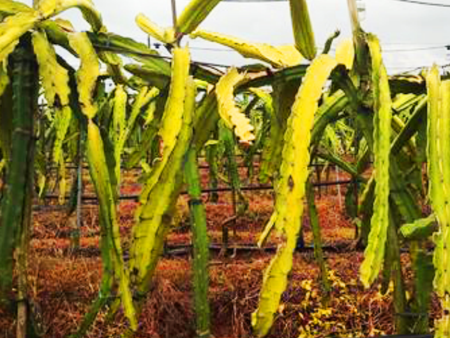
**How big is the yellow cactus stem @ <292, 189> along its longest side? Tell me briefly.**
In real life, the yellow cactus stem @ <292, 189> is about 1.1 m long.

